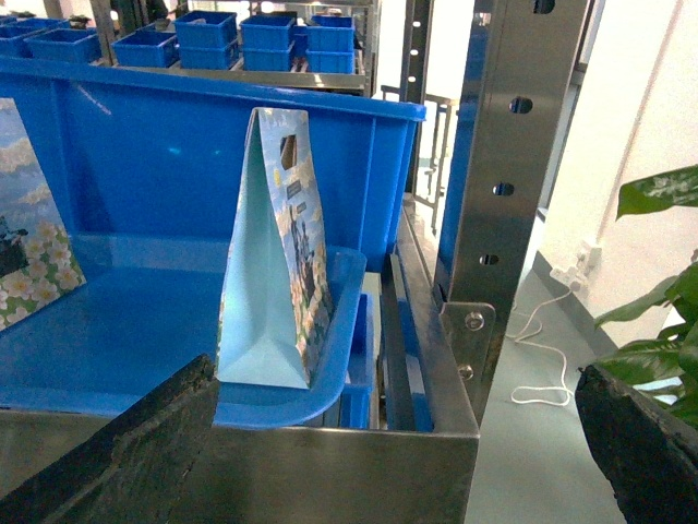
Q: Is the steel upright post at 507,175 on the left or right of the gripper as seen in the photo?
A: Right
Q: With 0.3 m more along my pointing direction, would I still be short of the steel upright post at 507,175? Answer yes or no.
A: No
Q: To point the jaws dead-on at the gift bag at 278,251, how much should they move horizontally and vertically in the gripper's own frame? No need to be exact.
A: Left 0.05 m, down 0.04 m
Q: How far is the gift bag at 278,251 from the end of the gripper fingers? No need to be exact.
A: ~0.15 m
